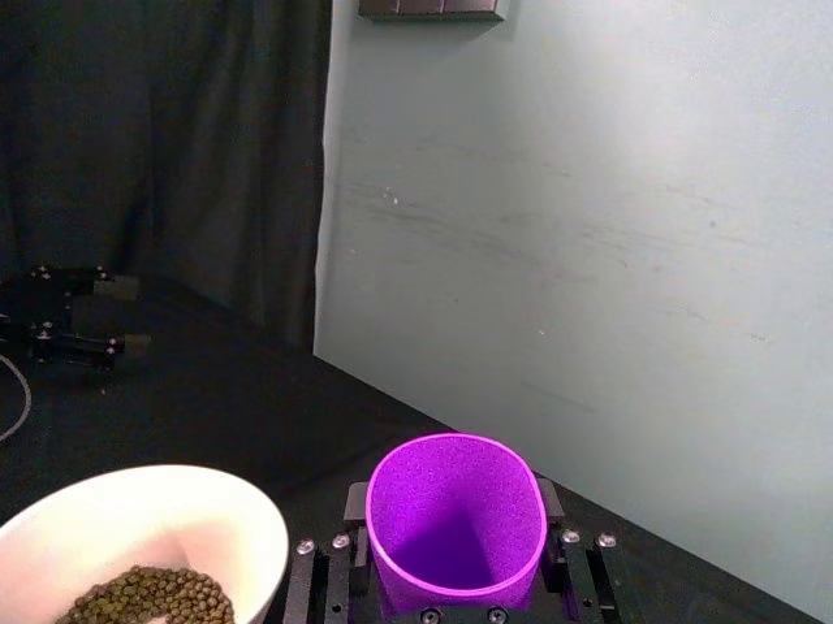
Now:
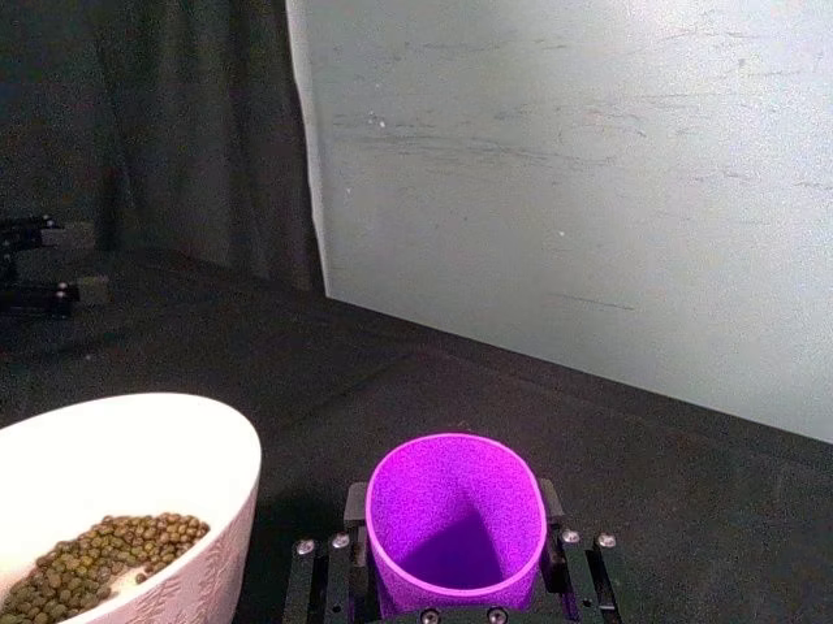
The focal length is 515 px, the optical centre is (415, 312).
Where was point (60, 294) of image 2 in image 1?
[110, 350]
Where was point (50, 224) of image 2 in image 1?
[103, 276]
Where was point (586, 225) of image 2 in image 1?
[564, 330]
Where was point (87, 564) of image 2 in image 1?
[119, 610]
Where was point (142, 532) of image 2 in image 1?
[164, 585]
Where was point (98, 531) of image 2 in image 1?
[127, 579]
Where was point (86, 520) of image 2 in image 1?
[119, 567]
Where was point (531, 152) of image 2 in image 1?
[526, 256]
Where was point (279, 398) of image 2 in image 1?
[277, 463]
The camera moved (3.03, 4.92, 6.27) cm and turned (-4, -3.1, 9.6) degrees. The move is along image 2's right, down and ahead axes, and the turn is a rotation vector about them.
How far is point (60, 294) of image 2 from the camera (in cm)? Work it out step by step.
In image 1: (110, 350)
Lens distortion: small
With the camera's turn undone = (110, 350) rotated by (4, 3.1, -9.6) degrees = (155, 360)
Shift in x = 155 − 60 = 95 px
Pixels from centre = 155 − 415 = -260 px
Depth = (focal length × move right − pixels from centre × move ahead) / shift = (515 × 3.03 − (-260) × 6.27) / 95 = (1560.45 − (-1630.2)) / 95 = 3190.65 / 95 = 33.6 cm
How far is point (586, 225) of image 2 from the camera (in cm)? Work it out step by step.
In image 1: (564, 330)
Lens distortion: small
With the camera's turn undone = (564, 330) rotated by (4, 3.1, -9.6) degrees = (593, 266)
Shift in y = 266 − 225 = 41 px
Pixels from centre = 266 − 312 = -46 px
Depth = (focal length × move down − pixels from centre × move ahead) / shift = (515 × 4.92 − (-46) × 6.27) / 41 = (2533.8 − (-288.42)) / 41 = 2822.22 / 41 = 68.8 cm
